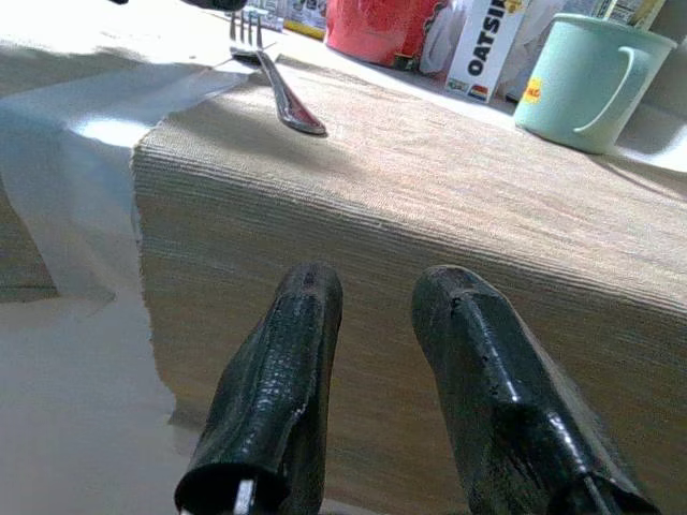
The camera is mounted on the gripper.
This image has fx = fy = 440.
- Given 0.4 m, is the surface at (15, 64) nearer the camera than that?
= yes
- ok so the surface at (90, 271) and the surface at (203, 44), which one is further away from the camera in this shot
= surface at (203, 44)
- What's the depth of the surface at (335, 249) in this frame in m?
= 0.146
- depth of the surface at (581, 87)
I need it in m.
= 0.312
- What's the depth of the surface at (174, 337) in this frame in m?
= 0.180
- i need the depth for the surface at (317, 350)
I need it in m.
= 0.065
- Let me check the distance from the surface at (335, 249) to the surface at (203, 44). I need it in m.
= 0.239
